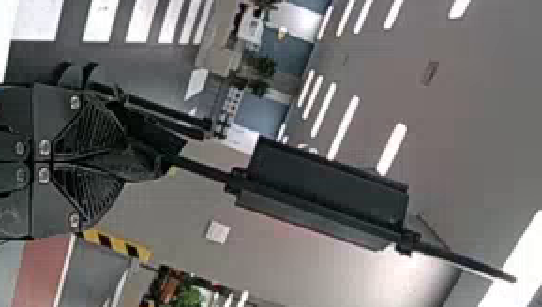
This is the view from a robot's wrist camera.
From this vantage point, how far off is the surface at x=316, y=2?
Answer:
Seen from the camera, the surface at x=316, y=2 lies at a depth of 1151.9 centimeters.
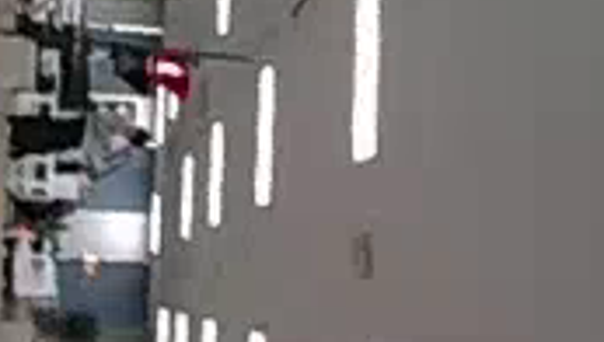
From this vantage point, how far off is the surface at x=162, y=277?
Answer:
Seen from the camera, the surface at x=162, y=277 lies at a depth of 1155.4 centimeters.
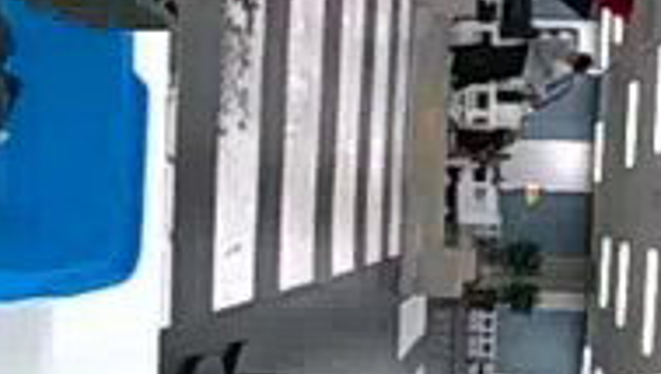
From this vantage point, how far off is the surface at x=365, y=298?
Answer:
Seen from the camera, the surface at x=365, y=298 lies at a depth of 501.1 centimeters.
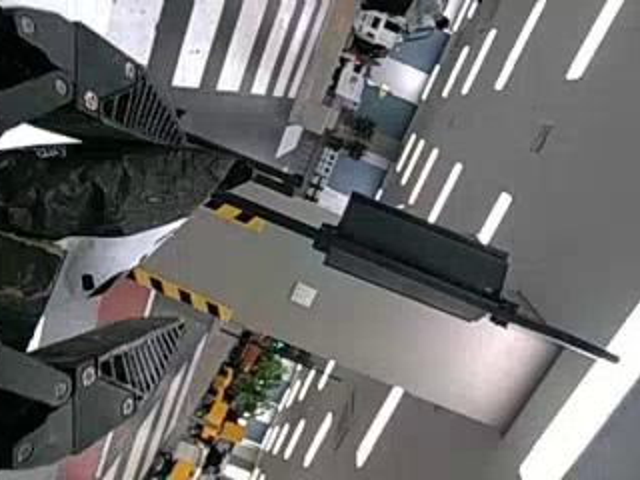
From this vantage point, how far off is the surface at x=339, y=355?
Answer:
Seen from the camera, the surface at x=339, y=355 lies at a depth of 259.8 centimeters.
